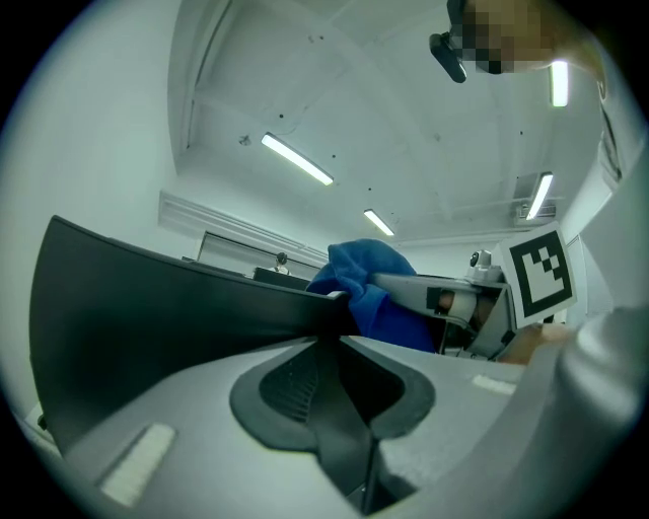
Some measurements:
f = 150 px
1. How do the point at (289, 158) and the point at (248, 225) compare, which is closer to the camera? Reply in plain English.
From the camera's viewpoint, the closer of the point at (289, 158) and the point at (248, 225) is the point at (289, 158).
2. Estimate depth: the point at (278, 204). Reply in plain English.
The estimated depth of the point at (278, 204) from the camera is 3.09 metres.
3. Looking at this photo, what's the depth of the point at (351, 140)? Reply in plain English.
From the lens, the point at (351, 140) is about 2.00 metres away.
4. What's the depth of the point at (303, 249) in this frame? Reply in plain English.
The image puts the point at (303, 249) at a depth of 3.24 metres.
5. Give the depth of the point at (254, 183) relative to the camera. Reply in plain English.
The distance between the lens and the point at (254, 183) is 2.75 metres.
